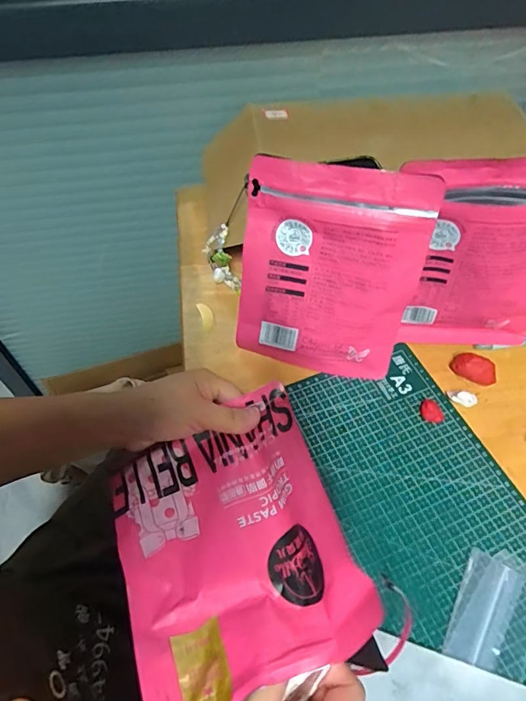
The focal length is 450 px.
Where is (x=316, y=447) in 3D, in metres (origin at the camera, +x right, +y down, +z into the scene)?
(0.050, 0.091, 0.422)

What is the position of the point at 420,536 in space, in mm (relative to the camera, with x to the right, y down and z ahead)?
(133, 156, 379)

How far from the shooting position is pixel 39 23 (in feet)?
1.621

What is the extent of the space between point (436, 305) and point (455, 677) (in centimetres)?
31.9

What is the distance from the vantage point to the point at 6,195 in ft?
2.170

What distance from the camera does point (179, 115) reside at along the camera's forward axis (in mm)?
612

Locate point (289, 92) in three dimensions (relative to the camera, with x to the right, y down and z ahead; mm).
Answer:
(35, -339, 613)

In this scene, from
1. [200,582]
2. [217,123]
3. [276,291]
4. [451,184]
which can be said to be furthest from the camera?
[217,123]

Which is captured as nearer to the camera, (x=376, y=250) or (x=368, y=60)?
(x=376, y=250)

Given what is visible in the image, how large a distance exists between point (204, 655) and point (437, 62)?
712 mm

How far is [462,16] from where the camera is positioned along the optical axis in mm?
620

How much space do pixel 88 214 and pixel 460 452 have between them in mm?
621

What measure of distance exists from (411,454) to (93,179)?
566 millimetres

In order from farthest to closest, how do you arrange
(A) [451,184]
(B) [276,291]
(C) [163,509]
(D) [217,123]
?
(D) [217,123]
(B) [276,291]
(A) [451,184]
(C) [163,509]

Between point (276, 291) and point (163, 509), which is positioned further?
point (276, 291)

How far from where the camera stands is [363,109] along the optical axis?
1.812 ft

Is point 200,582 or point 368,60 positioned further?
point 368,60

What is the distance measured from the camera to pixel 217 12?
0.547m

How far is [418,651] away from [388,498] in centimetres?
11.5

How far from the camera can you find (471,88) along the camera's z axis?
0.659m

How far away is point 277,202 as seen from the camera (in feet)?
1.291

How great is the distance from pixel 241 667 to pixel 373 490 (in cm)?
19.6

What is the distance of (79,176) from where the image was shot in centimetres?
65.3
